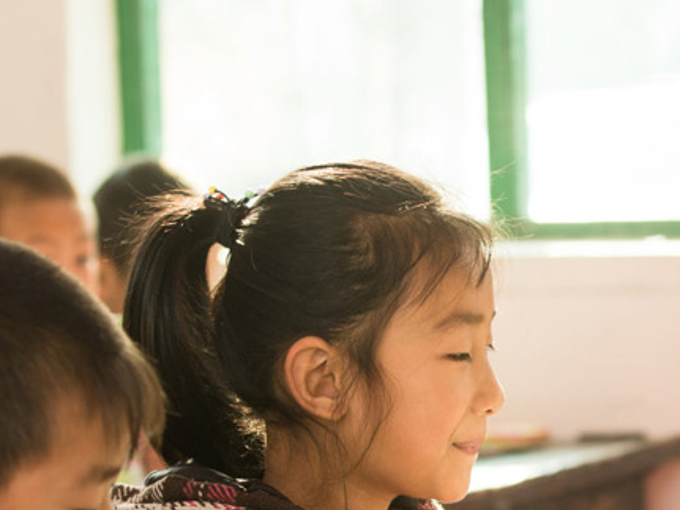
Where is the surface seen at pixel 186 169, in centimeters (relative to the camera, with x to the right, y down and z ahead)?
(-29, -16, 369)

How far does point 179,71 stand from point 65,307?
2700 millimetres

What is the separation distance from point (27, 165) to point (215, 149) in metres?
0.93

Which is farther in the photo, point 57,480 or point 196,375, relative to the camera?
point 196,375

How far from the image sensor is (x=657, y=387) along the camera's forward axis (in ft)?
11.3

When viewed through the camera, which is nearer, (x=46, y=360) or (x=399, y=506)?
(x=46, y=360)

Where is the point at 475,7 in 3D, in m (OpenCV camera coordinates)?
(0.25, -0.46, 3.63)

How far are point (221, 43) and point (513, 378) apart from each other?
892 millimetres

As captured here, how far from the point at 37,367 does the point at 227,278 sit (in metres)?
0.35

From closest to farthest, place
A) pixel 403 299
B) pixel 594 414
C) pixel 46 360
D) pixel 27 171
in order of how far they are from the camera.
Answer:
pixel 46 360 < pixel 403 299 < pixel 27 171 < pixel 594 414

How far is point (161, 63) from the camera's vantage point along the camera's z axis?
153 inches

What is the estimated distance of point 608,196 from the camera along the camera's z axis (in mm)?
3600

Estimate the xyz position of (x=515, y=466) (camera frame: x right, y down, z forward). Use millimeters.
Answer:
(277, 334, 3090)

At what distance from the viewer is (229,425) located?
1484 mm

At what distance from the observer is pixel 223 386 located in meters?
1.49

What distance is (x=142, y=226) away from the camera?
1.58 m

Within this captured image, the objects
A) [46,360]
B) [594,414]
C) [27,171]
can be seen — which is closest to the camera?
[46,360]

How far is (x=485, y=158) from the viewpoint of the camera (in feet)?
12.0

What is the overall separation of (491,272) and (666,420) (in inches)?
77.1

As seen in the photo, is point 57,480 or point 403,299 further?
point 403,299

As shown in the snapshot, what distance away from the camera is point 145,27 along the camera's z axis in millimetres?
3857

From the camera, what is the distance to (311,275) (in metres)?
1.46

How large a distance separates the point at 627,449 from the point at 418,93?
2.74ft
